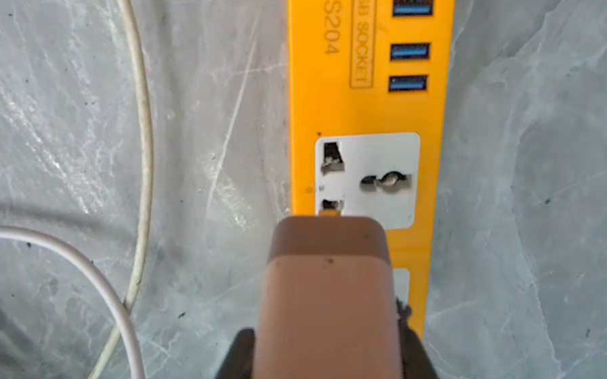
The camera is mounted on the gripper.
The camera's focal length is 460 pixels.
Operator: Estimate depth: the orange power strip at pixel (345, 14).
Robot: The orange power strip at pixel (345, 14) is at a depth of 0.12 meters.
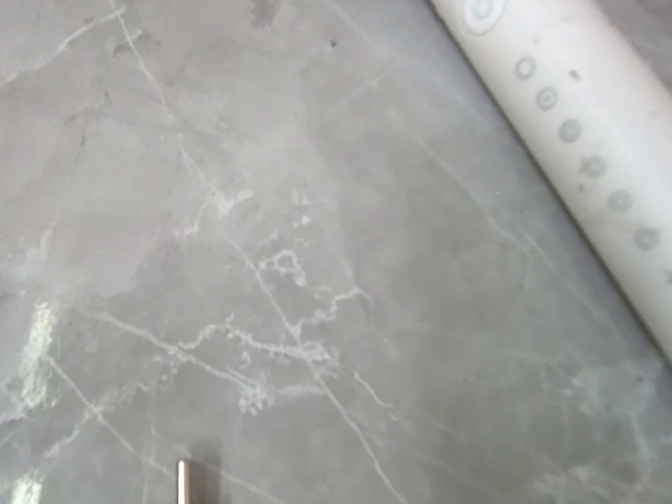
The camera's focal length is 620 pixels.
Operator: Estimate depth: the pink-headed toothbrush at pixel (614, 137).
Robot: The pink-headed toothbrush at pixel (614, 137) is at a depth of 0.13 meters.
